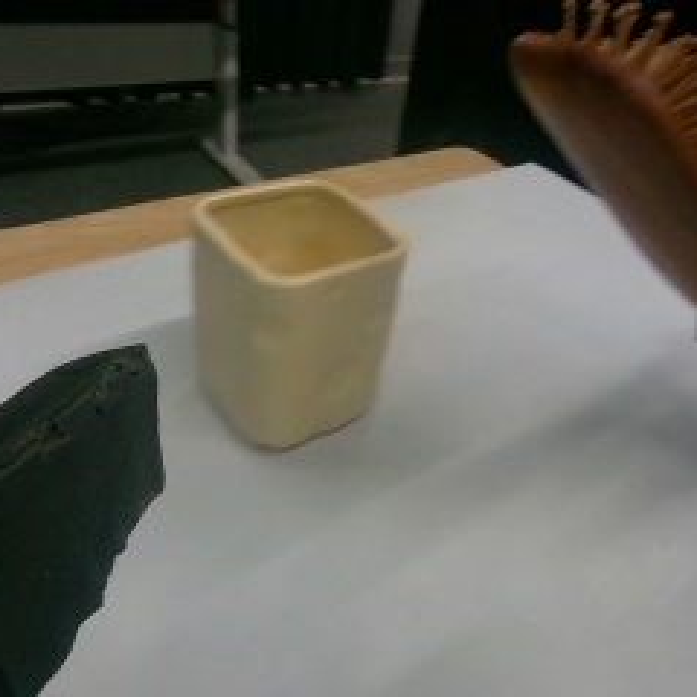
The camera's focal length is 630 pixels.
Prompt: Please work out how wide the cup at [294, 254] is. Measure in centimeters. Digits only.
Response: 9.7

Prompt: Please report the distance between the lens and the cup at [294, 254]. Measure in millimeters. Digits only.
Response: 349

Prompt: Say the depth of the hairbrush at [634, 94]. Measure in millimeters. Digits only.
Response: 181

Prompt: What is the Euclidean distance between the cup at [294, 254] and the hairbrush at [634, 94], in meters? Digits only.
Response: 0.212

